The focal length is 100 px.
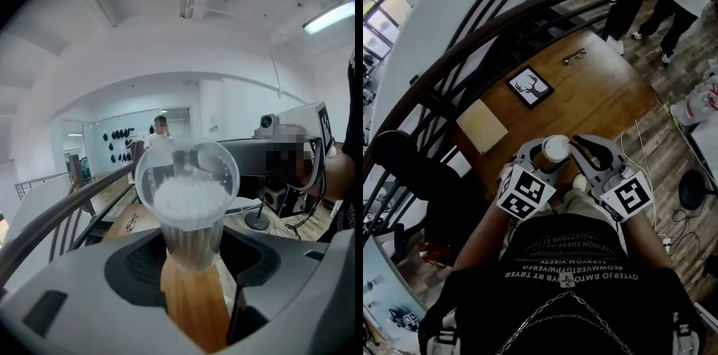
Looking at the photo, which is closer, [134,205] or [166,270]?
[166,270]

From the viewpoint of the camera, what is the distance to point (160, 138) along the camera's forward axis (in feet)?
5.78

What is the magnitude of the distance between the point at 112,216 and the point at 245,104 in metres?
2.96

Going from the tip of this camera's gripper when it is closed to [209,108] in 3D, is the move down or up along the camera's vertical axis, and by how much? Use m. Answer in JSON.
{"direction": "up", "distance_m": 1.515}

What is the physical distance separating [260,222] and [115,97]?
486.9 cm

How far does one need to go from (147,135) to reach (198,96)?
1.99 meters

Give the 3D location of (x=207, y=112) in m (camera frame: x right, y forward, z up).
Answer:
(0.640, 2.043, 1.468)

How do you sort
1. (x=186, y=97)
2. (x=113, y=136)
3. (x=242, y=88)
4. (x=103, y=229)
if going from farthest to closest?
(x=113, y=136), (x=186, y=97), (x=103, y=229), (x=242, y=88)

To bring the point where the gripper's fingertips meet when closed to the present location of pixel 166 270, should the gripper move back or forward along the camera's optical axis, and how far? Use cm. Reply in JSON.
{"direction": "forward", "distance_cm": 24.2}

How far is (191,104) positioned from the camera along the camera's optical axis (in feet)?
9.18

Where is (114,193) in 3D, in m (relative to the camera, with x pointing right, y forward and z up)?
(-1.920, 3.002, -0.471)

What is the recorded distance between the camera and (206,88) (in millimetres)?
1836

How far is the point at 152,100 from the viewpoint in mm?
2767

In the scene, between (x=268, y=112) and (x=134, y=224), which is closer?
(x=134, y=224)

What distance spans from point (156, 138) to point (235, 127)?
1260 millimetres

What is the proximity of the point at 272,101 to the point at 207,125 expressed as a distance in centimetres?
139.6

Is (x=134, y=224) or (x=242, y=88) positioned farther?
(x=242, y=88)

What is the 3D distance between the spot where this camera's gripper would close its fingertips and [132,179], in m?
1.25

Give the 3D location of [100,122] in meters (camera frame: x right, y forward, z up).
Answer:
(-2.658, 2.965, 1.813)

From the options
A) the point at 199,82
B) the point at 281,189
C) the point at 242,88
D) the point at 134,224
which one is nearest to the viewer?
the point at 281,189

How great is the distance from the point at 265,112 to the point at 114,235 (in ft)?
7.18

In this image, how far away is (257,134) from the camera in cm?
12.4

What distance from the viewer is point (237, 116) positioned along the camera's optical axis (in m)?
1.15

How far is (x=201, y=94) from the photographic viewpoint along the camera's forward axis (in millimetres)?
2346

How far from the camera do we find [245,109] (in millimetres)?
1107

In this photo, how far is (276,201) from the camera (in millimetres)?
91

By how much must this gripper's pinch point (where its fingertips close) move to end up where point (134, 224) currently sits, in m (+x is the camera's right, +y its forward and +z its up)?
(-0.306, 0.523, -0.251)
